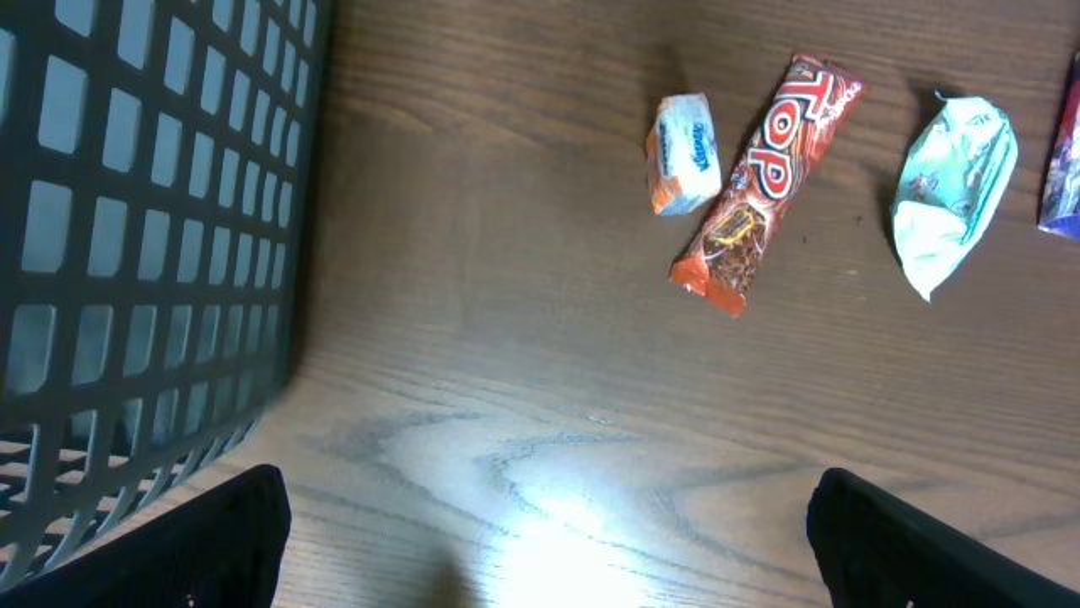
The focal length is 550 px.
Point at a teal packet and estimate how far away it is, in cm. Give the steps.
Pixel: (950, 186)
Edges: (900, 172), (992, 217)
Size in the image = sqrt((992 - 900)^2 + (217 - 172)^2) = 102 px
Real size ≈ 5.8 cm
Depth = focal length * real size / size in the image = 550 * 5.8 / 102 = 31.3 cm
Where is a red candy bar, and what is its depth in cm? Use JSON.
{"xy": [768, 178], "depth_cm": 33.8}
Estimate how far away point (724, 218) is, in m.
0.340
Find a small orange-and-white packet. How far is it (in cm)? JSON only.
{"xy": [685, 152], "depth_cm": 28.7}
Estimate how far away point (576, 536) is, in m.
0.362
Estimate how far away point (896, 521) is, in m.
0.073
